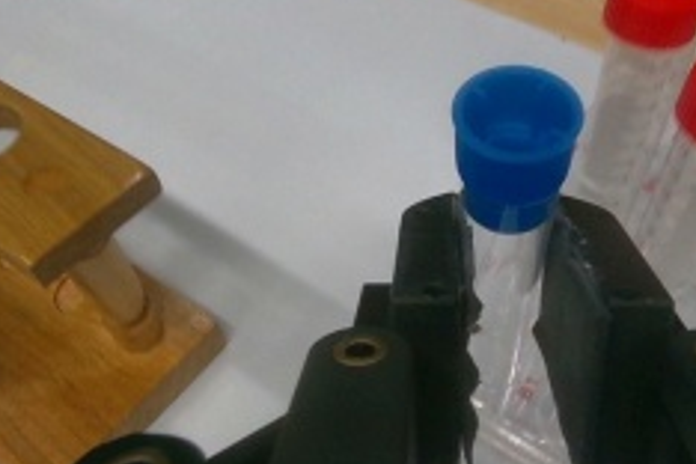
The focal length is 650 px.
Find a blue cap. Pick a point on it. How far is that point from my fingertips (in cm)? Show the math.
Where the fingertips would meet: at (490, 254), depth ≈ 11.2 cm
Blue cap: at (516, 105), depth ≈ 7.1 cm
Forward = object depth - fingertip depth = 7.1 - 11.2 = -4.1 cm
Right of the fingertips ≈ 0.0 cm
Down from the fingertips ≈ -1.9 cm
Straight-line distance = sqrt(forward^2 + right^2 + down^2) = sqrt((-4.1)^2 + 0.0^2 + (-1.9)^2) = 4.5 cm
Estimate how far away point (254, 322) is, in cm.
22.7
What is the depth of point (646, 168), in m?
0.17
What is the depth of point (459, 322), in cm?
7.5
